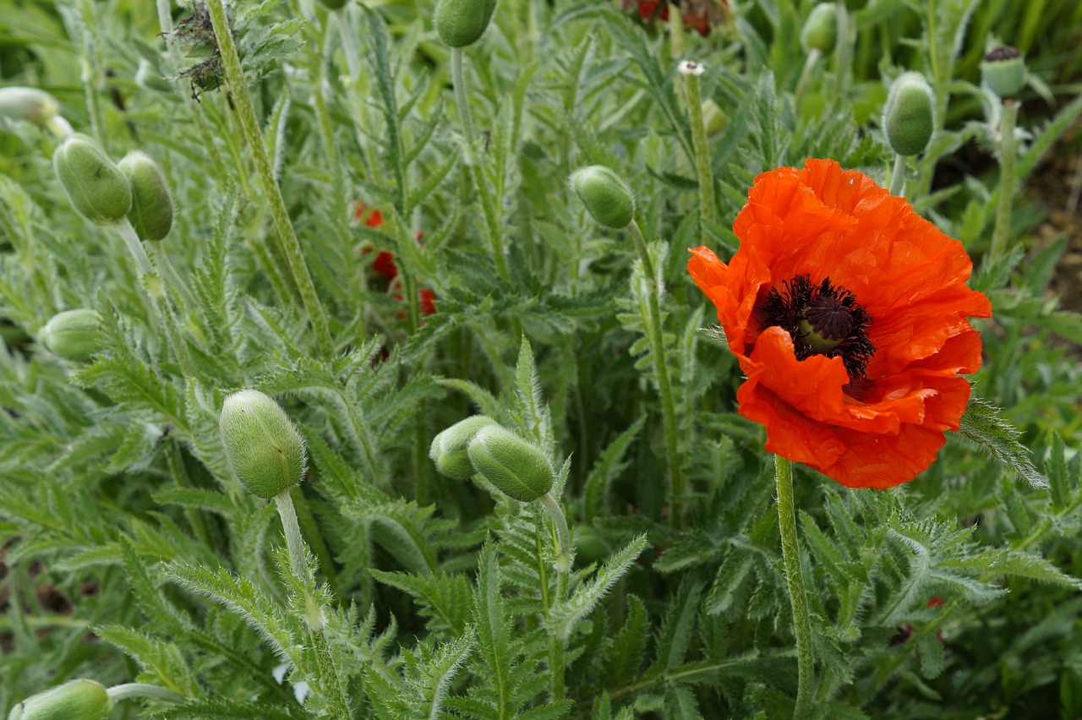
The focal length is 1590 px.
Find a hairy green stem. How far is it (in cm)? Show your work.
Position in the image: (663, 379)
Endpoints: (634, 220), (680, 523)
Span in the image = √((680 - 634)² + (523 - 220)²) = 306 px
Real span ≈ 12.3 cm
Depth = focal length · real span / span in the image = 1590 · 12.3 / 306 = 63.9 cm
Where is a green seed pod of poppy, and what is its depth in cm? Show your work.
Position in the image: (261, 444)
Endpoints: (237, 393), (284, 491)
Span in the image = √((284 - 237)² + (491 - 393)²) = 109 px
Real span ≈ 3.4 cm
Depth = focal length · real span / span in the image = 1590 · 3.4 / 109 = 49.6 cm
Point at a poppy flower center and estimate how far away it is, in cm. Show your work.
Position in the image: (822, 321)
Endpoints: (771, 290), (872, 353)
Span in the image = √((872 - 771)² + (353 - 290)²) = 119 px
Real span ≈ 4.1 cm
Depth = focal length · real span / span in the image = 1590 · 4.1 / 119 = 54.8 cm
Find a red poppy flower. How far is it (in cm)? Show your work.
Position in the image: (844, 322)
Endpoints: (783, 170), (909, 478)
Span in the image = √((909 - 783)² + (478 - 170)²) = 333 px
Real span ≈ 10.8 cm
Depth = focal length · real span / span in the image = 1590 · 10.8 / 333 = 51.6 cm
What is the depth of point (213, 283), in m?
0.61
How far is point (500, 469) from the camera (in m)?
0.50
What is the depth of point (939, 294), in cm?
51.4
